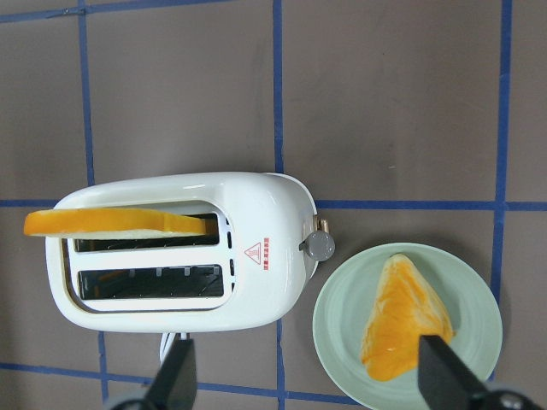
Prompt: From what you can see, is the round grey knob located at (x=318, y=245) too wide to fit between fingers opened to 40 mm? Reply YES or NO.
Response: NO

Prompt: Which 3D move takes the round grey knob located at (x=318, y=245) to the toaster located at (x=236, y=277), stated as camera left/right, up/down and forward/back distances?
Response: left by 65 mm, then down by 24 mm, then back by 6 mm

